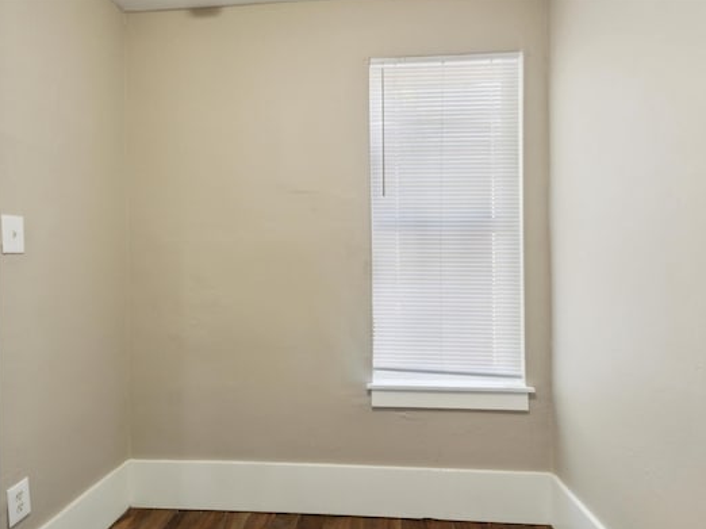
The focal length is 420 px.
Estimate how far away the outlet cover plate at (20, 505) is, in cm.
136.4
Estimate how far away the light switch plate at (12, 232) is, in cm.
134.4
